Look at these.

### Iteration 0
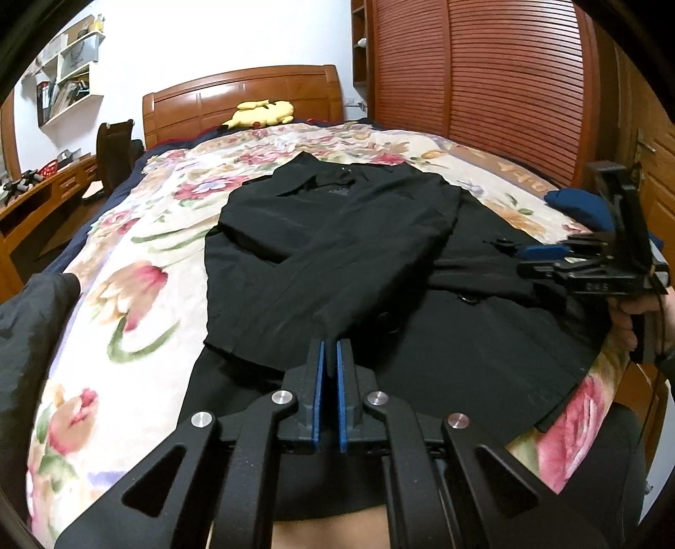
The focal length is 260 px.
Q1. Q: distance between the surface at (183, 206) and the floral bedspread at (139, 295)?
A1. ~300 millimetres

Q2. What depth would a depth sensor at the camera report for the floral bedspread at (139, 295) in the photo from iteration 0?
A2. ~258 millimetres

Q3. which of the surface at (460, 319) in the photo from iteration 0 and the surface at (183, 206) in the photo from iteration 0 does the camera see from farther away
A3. the surface at (183, 206) in the photo from iteration 0


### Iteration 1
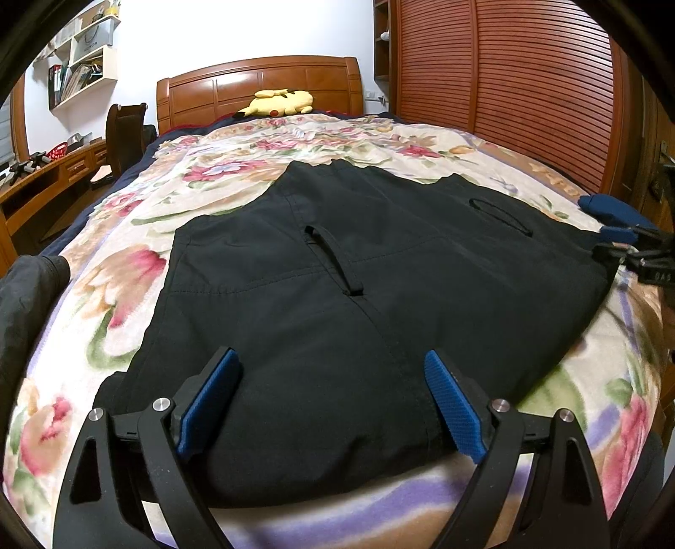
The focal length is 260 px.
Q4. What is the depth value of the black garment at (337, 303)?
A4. ~144 millimetres

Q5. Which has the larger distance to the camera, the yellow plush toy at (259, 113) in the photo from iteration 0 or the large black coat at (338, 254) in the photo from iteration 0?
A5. the yellow plush toy

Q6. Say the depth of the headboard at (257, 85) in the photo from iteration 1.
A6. ~1213 millimetres

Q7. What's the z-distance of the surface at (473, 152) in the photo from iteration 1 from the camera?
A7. ~587 millimetres

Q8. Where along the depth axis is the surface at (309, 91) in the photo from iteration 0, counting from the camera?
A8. ~1403 millimetres

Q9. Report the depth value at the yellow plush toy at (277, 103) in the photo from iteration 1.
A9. ~1178 millimetres

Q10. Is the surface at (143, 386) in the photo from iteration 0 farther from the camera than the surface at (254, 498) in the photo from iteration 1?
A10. yes

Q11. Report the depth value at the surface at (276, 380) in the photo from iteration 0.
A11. ~153 millimetres

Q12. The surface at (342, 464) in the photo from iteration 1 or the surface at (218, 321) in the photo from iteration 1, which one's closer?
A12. the surface at (342, 464) in the photo from iteration 1

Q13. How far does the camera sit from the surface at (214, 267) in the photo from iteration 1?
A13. ~181 millimetres

